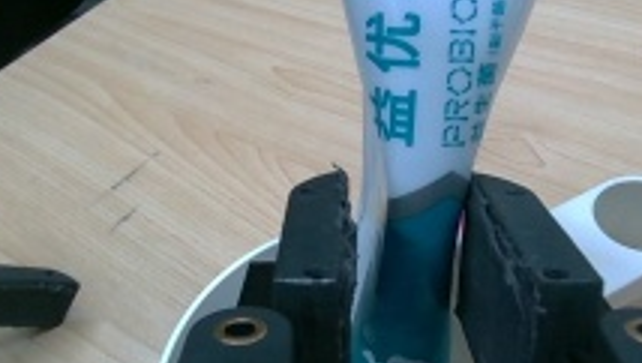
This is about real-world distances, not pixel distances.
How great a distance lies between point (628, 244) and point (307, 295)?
3.77 inches

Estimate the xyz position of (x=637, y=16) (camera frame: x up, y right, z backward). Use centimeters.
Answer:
(8.7, 16.8, -33.7)

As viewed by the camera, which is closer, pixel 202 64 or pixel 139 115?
pixel 139 115

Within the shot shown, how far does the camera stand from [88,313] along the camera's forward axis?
259 mm

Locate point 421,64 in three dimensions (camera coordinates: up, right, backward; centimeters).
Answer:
(1.5, 1.3, -8.3)

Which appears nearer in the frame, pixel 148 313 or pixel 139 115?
pixel 148 313

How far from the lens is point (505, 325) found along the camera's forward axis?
0.262 ft

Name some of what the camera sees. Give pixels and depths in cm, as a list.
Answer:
- tube (421, 52): 8.3 cm

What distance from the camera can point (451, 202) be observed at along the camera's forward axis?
0.299ft

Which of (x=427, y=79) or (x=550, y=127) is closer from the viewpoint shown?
(x=427, y=79)

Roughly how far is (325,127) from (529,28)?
0.13m

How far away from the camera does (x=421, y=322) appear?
0.10 meters

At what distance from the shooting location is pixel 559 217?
13.3cm

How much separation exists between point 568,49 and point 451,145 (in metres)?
0.27

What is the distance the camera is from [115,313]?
0.26 metres

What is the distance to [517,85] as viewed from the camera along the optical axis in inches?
12.34

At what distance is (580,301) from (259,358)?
36 mm

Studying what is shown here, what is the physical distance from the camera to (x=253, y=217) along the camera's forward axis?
0.918 feet
